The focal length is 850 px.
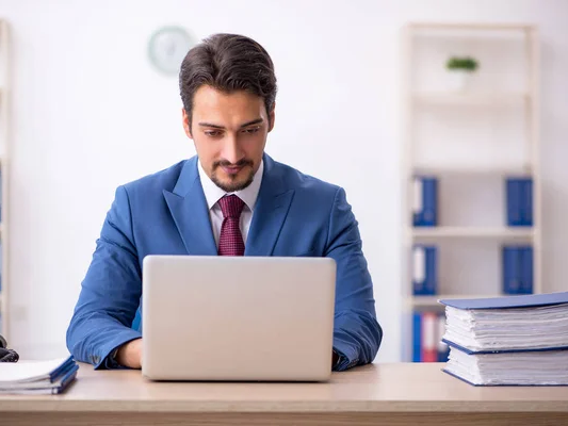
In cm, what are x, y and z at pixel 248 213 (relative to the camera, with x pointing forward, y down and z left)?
(216, 0, 9)

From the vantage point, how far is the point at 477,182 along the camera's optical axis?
4.96 m

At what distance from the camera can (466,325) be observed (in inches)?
64.0

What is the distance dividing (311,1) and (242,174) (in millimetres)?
2998

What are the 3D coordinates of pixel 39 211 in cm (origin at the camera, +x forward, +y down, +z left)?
(475, -1, 136)

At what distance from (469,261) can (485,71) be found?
1.11 m

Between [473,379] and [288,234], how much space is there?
0.71 metres

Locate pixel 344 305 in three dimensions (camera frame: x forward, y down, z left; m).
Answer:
(2.02, 0.22, -0.14)

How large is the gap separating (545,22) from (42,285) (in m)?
3.25

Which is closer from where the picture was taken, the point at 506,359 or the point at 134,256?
the point at 506,359

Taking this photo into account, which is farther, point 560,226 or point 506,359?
point 560,226

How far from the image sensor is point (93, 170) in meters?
4.76

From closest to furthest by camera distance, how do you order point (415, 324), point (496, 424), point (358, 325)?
point (496, 424) < point (358, 325) < point (415, 324)

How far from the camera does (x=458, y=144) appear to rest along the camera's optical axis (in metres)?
4.94

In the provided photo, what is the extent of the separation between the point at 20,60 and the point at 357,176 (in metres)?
1.99

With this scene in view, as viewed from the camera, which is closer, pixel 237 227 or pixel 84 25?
pixel 237 227

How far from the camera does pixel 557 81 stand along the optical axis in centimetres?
497

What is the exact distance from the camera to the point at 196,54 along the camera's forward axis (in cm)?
208

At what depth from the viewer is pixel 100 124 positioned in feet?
15.7

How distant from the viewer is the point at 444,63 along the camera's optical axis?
194 inches

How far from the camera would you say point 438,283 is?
194 inches

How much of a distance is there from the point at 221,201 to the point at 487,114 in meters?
3.15

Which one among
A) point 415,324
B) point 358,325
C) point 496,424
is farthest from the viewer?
point 415,324
